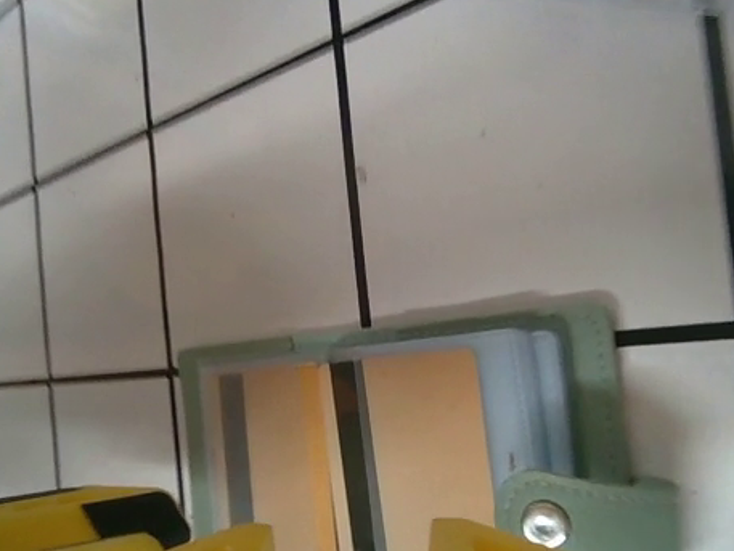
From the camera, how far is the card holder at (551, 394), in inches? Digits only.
6.2
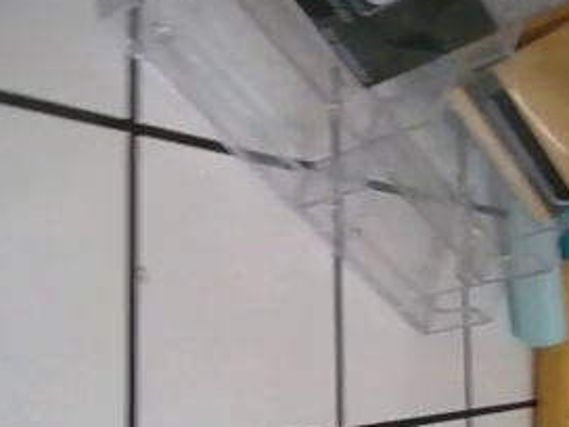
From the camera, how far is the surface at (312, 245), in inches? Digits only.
12.2
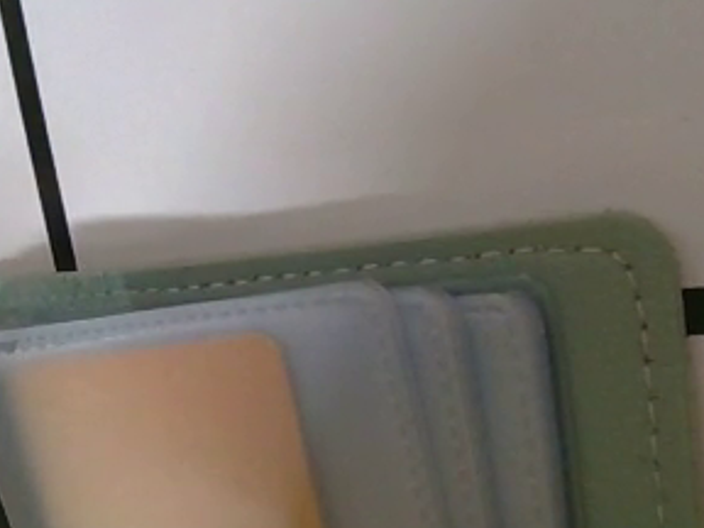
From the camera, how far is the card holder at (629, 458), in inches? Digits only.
3.3
